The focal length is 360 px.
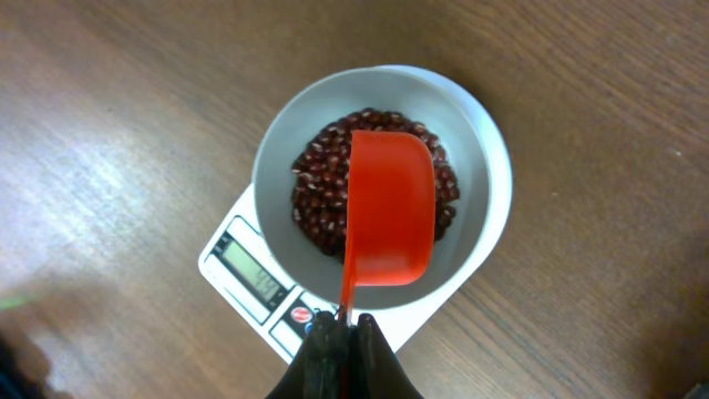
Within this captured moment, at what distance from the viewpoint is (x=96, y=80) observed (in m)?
0.320

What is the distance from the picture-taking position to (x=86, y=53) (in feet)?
1.058

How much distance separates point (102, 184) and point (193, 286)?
12.7 centimetres

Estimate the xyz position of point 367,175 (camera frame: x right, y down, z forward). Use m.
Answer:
(0.005, -0.008, 0.121)

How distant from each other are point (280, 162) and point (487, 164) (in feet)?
0.362

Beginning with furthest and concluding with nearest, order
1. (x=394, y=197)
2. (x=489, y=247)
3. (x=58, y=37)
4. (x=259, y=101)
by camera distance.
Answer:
(x=58, y=37), (x=259, y=101), (x=489, y=247), (x=394, y=197)

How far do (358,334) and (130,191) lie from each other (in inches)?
12.10

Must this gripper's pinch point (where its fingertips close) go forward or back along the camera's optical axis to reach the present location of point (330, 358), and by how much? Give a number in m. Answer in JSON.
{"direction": "back", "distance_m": 0.025}

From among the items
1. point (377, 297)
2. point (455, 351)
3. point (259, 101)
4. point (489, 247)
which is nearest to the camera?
point (377, 297)

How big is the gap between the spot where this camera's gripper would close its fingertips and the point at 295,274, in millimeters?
97

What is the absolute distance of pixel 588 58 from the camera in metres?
0.229

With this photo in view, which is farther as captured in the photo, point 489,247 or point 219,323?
point 219,323

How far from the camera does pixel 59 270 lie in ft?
1.093

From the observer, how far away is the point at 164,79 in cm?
30.3

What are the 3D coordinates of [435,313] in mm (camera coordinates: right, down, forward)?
(59, 80, 252)

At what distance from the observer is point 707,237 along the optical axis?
21.5cm

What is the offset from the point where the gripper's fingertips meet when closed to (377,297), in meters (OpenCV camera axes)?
(0.013, 0.015, 0.086)

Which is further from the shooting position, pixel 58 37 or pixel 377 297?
pixel 58 37

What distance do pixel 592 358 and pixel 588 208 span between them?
9.7cm

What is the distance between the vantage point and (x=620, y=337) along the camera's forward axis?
8.89 inches

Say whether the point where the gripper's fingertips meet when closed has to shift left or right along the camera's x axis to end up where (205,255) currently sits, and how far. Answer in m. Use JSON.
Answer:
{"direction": "left", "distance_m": 0.113}

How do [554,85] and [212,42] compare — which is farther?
[212,42]

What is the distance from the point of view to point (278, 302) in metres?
0.261

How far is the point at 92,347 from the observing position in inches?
12.81

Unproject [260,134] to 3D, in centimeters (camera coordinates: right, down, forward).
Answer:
(-7.1, -5.0, 28.3)

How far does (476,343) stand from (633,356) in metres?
0.094

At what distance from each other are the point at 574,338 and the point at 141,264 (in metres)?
0.339
